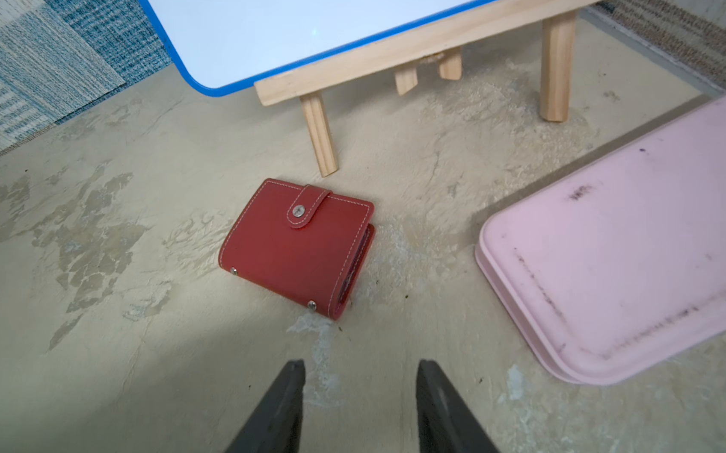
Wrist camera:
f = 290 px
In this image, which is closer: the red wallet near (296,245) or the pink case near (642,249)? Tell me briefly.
The pink case, it seems.
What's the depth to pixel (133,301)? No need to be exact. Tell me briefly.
Depth: 10 inches.
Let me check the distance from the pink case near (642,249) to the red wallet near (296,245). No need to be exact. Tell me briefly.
roughly 8 inches
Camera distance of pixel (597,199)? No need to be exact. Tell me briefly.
Somewhere near 6 inches.
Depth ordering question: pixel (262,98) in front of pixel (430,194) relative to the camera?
Yes
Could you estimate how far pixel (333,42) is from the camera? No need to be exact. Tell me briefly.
7 inches from the camera.
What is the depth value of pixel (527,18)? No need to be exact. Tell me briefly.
Somewhere near 6 inches.
